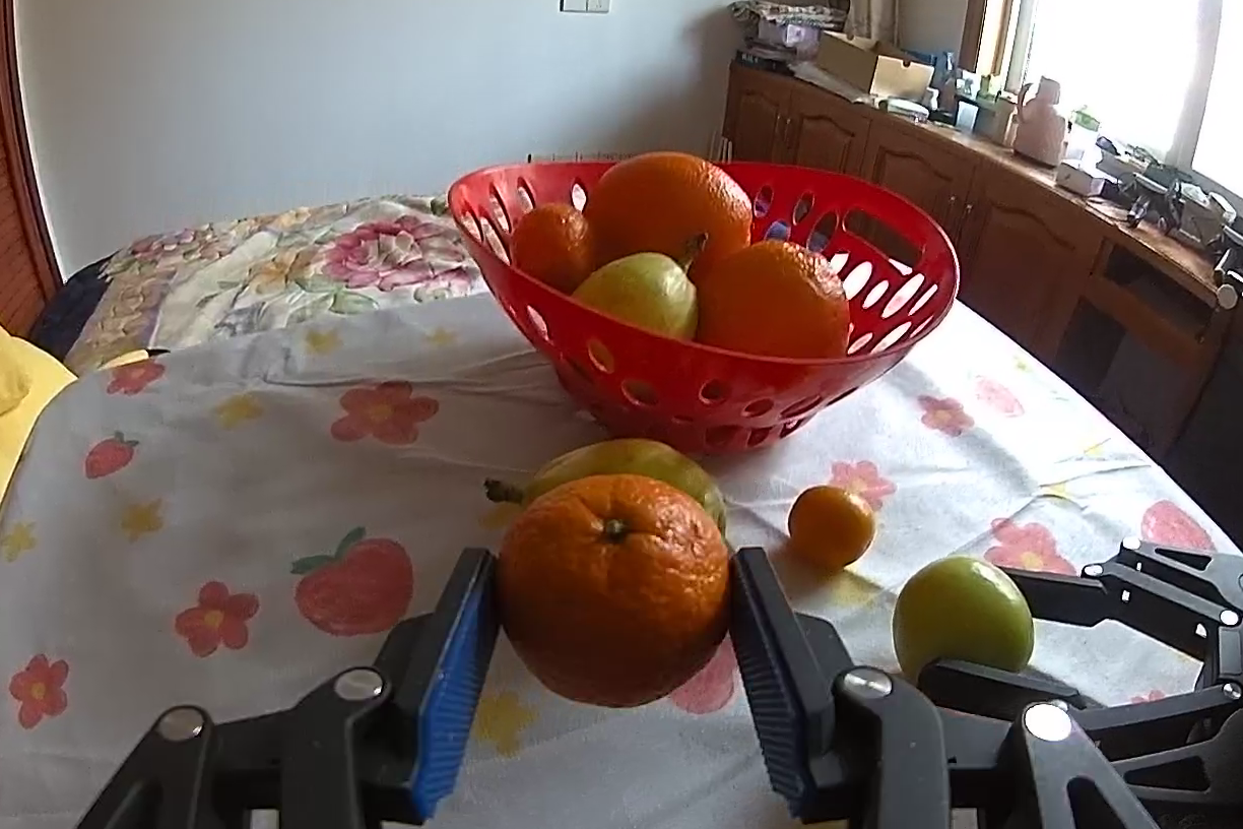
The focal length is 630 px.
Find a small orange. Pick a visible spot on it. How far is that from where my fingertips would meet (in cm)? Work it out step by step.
Where the fingertips would meet: pixel (618, 566), depth ~ 13.1 cm
Small orange: pixel (614, 567), depth ~ 10.0 cm
Forward = object depth - fingertip depth = 10.0 - 13.1 = -3.1 cm
Right of the fingertips ~ -0.1 cm
Down from the fingertips ~ -0.8 cm
Distance = sqrt(forward**2 + right**2 + down**2) = sqrt((-3.1)**2 + (-0.1)**2 + (-0.8)**2) = 3.2 cm
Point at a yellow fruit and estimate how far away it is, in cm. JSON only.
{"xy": [829, 521], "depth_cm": 23.1}
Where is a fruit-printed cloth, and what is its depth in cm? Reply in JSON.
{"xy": [219, 521], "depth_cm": 23.0}
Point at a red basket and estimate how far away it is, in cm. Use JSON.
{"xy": [694, 397], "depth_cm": 22.6}
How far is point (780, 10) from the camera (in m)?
1.756
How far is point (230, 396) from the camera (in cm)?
29.6
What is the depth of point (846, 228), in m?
0.357
